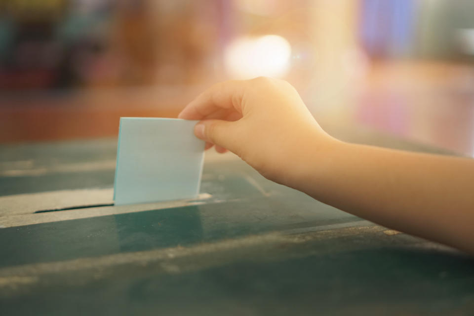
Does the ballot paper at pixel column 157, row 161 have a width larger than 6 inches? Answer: nope
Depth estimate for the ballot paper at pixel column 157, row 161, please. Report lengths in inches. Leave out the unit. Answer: 19.8
